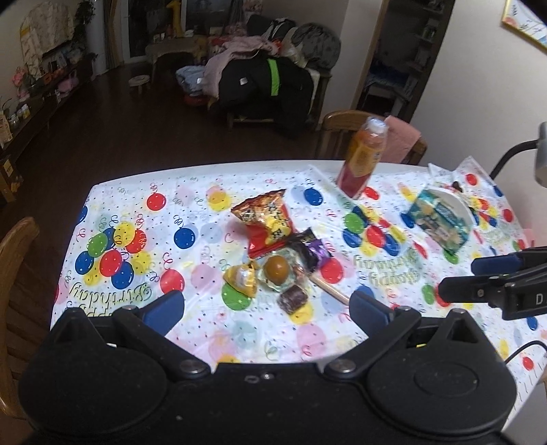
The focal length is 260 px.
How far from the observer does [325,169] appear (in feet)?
1.969

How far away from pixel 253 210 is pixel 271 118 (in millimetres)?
1742

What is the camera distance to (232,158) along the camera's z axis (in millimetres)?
1727

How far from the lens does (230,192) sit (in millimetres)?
509

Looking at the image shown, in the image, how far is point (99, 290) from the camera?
1.108ft

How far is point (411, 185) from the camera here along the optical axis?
62.7cm

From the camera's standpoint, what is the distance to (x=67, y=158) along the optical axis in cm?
158.1

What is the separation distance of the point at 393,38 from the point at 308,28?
2.441 m

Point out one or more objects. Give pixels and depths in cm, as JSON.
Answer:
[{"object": "balloon-print tablecloth", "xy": [211, 329], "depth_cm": 33.8}, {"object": "orange drink bottle", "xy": [362, 154], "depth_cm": 46.2}, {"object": "dark brown candy", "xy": [292, 297], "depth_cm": 36.2}, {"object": "purple wrapper", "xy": [315, 249], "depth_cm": 41.1}, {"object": "gold wrapper", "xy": [241, 277], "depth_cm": 36.0}, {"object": "blue-green tissue pack", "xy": [439, 219], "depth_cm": 47.3}]

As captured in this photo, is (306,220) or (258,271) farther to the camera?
(306,220)

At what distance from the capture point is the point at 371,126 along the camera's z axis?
427 mm

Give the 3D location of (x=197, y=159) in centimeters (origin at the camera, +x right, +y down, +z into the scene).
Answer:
(-50.0, -51.6, 168.5)

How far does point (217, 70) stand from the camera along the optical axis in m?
1.497

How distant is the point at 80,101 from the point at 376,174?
3.512 metres

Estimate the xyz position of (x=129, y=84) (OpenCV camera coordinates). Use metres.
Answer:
(-1.835, -1.955, 2.580)

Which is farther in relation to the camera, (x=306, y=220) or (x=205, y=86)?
(x=205, y=86)

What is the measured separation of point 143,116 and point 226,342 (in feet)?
7.919

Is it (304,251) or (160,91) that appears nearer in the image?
(304,251)
